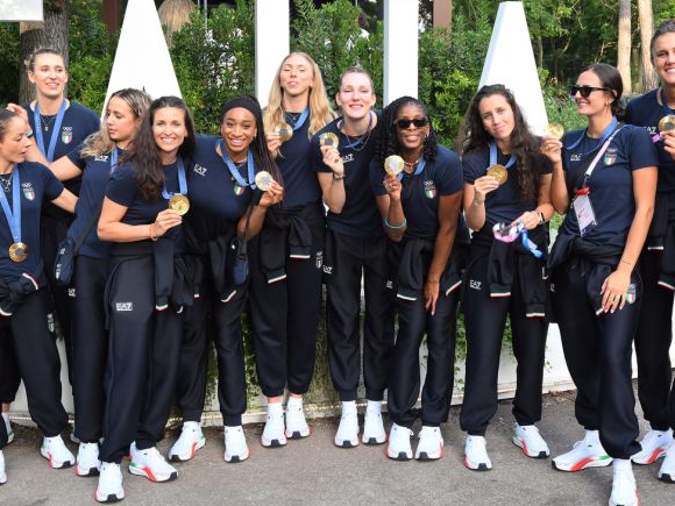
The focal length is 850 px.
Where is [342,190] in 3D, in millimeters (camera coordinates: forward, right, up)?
(4619, 28, 344)

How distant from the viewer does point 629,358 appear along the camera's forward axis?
168 inches

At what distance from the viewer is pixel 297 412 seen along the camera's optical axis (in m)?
5.12

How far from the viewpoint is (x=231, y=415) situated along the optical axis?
4.85 m

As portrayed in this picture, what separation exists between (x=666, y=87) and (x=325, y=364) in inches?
101

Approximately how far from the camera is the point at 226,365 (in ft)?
15.8

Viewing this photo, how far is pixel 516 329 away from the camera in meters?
4.71

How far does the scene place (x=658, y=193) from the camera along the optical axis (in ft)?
14.3

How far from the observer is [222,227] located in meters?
4.52

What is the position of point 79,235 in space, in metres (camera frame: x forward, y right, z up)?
(4.34, -1.33, 0.09)

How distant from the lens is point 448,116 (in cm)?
889

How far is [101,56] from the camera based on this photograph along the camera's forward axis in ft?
31.6

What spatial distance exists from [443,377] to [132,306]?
1.80 meters

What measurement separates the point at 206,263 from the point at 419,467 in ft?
5.37

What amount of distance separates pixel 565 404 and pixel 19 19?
5.49 meters

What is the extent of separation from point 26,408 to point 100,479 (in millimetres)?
1232

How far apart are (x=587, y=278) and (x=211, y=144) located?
2058 millimetres

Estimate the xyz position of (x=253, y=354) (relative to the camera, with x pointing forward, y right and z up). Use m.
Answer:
(5.24, -0.52, -0.63)
